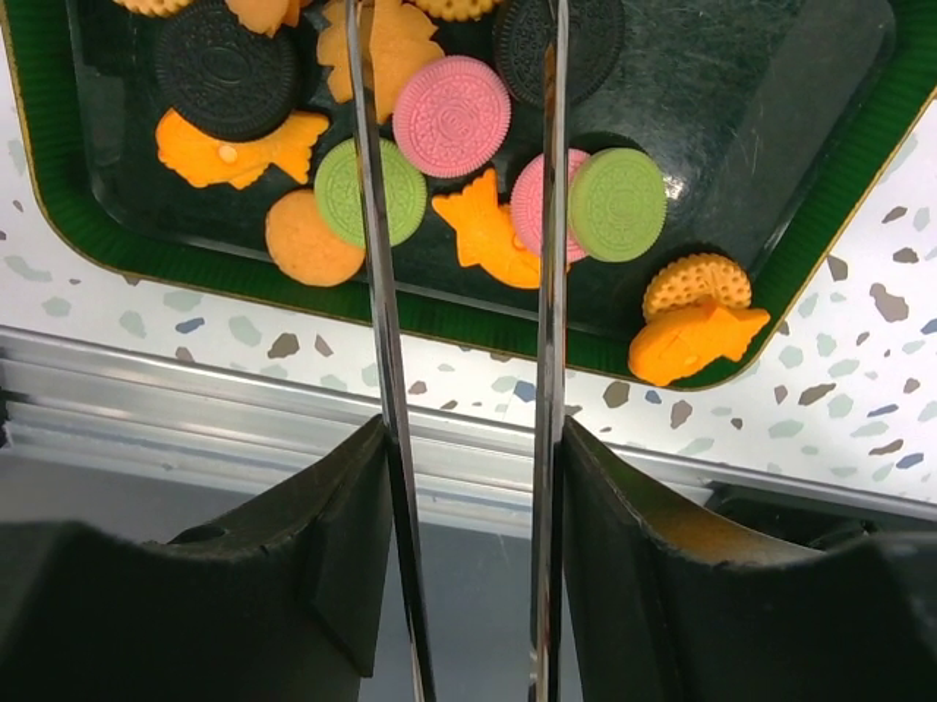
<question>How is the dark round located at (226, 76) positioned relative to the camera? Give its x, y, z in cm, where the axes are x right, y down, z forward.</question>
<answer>(-8.5, -9.5, 19.1)</answer>
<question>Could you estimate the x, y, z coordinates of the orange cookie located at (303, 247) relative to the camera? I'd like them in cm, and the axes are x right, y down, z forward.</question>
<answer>(-7.5, -4.8, 24.6)</answer>
